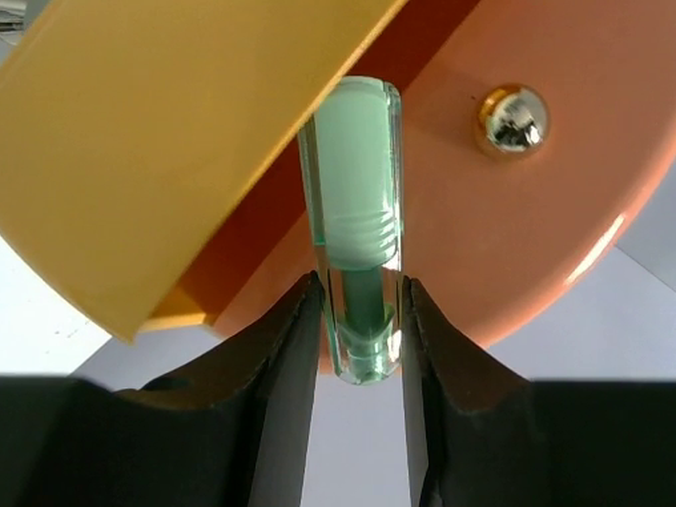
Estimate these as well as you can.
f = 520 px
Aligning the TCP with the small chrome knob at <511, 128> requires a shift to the right.
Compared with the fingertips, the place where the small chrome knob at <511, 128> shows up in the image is higher.
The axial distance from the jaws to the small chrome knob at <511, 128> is 1.3 in.
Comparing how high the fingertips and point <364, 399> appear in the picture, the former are higher.
